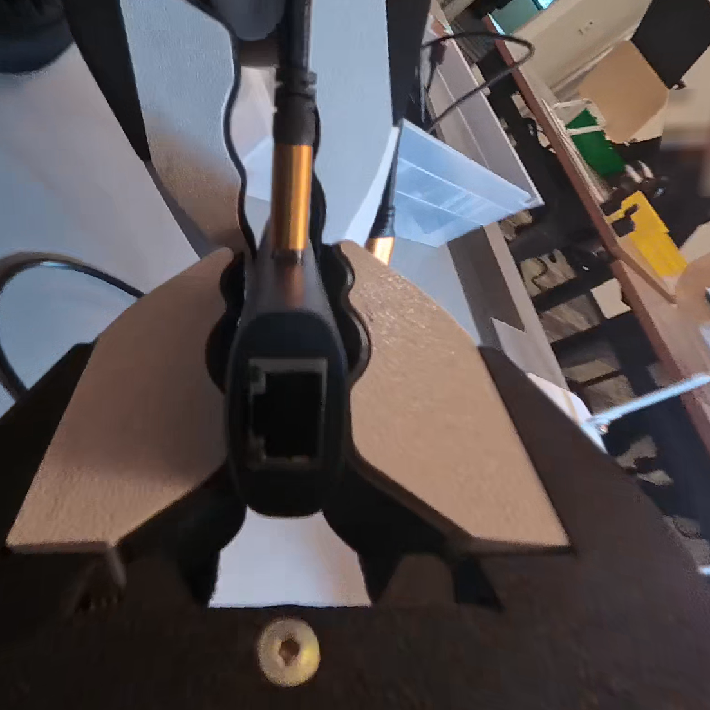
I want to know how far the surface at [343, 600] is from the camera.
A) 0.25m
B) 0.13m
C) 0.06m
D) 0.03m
A) 0.25m
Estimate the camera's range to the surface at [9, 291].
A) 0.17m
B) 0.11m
A) 0.17m
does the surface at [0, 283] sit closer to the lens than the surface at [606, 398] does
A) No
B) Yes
B) Yes
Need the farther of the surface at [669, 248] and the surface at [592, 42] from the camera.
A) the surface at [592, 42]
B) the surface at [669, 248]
A) the surface at [592, 42]
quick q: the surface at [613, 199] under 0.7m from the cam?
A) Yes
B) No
B) No
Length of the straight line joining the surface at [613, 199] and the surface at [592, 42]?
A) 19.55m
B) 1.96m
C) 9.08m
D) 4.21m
D) 4.21m
